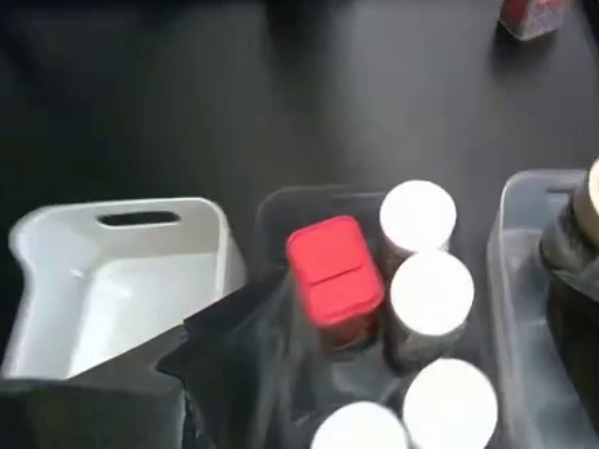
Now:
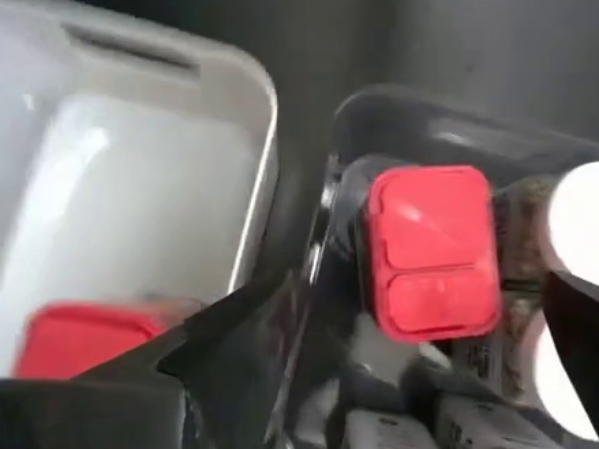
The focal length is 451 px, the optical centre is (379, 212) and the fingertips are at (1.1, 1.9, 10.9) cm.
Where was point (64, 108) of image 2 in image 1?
[97, 274]
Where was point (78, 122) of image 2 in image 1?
[107, 282]
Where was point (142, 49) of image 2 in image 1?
[143, 217]
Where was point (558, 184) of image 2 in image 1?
[382, 203]
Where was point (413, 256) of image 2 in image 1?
[320, 273]
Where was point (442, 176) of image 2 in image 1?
[327, 225]
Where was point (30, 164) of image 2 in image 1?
[81, 318]
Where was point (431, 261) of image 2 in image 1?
[332, 272]
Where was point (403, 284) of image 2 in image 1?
[317, 290]
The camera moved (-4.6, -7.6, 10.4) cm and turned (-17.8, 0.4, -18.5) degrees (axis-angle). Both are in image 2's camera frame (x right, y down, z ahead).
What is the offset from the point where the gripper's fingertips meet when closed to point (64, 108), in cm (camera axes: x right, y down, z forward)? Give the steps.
Match in image 1: (97, 274)
Lens distortion: small
With the camera's turn undone = (97, 274) rotated by (17.8, -0.4, 18.5) degrees = (100, 37)
Shift in y = 37 − 108 = -71 px
Pixels from centre = 37 − 212 = -175 px
Depth = (focal length × move down − pixels from centre × move ahead) / shift = (451 × (-7.6) − (-175) × 10.4) / (-71) = (-3427.6 − (-1820)) / (-71) = -1607.6 / (-71) = 22.6 cm
Right of the camera ≈ -16.0 cm
Down from the camera ≈ -5.3 cm
From the fingertips = (right, down, depth) − fingertips = (-16.0, -5.3, 22.6) − (1.1, 1.9, 10.9) = (-17.1, -7.2, 11.7) cm
Between the fingers? no
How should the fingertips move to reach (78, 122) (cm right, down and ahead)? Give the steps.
Match in image 1: (107, 282)
Lens distortion: small
With the camera's turn undone = (107, 282) rotated by (17.8, -0.4, 18.5) degrees = (109, 49)
Shift in y = 49 − 122 = -73 px
Pixels from centre = 49 − 212 = -163 px
Depth = (focal length × move down − pixels from centre × move ahead) / shift = (451 × (-7.6) − (-163) × 10.4) / (-73) = (-3427.6 − (-1695.2)) / (-73) = -1732.4 / (-73) = 23.7 cm
Right of the camera ≈ -16.1 cm
Down from the camera ≈ -4.8 cm
From the fingertips = (right, down, depth) − fingertips = (-16.1, -4.8, 23.7) − (1.1, 1.9, 10.9) = (-17.2, -6.7, 12.8) cm
Between the fingers? no
